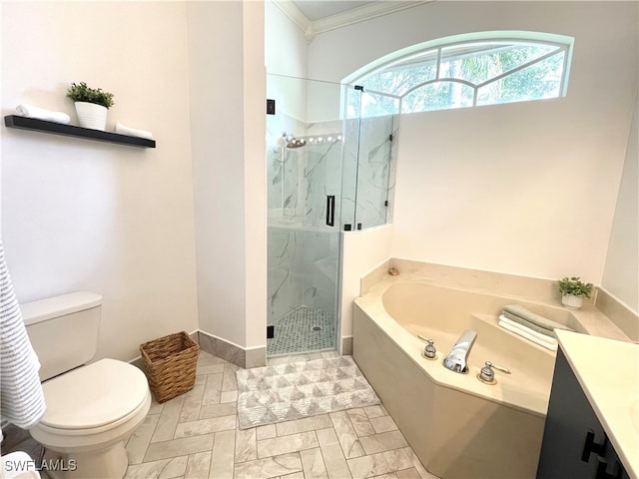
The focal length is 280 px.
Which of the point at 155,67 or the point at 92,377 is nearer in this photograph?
the point at 92,377

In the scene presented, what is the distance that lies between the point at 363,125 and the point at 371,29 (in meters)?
0.97

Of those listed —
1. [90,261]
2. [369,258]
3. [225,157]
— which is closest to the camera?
[90,261]

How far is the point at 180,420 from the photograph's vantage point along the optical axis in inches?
64.5

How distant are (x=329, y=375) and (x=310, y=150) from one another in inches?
81.5

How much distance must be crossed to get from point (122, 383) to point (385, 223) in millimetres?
2285

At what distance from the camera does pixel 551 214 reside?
2184 mm

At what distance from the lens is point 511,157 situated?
7.35 ft

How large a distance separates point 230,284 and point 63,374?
98 cm

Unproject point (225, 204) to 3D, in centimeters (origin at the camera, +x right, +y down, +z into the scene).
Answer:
(-67, -25, 200)

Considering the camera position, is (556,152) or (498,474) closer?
(498,474)

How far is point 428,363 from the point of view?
1.43m

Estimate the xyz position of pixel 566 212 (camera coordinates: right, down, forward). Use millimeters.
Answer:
(1872, -208, 2143)

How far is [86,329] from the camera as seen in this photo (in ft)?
4.79

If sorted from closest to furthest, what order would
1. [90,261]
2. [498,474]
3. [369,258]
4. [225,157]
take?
[498,474]
[90,261]
[225,157]
[369,258]

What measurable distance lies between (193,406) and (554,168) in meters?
3.02

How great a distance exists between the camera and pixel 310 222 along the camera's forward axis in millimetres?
2857

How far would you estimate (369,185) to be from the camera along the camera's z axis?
8.88 ft

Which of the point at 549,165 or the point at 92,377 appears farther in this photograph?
the point at 549,165

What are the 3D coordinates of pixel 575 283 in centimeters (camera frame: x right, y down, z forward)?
(187, 32, 206)

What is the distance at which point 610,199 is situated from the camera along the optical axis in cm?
201

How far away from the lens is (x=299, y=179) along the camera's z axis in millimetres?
2820

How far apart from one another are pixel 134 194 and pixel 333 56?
2429 millimetres
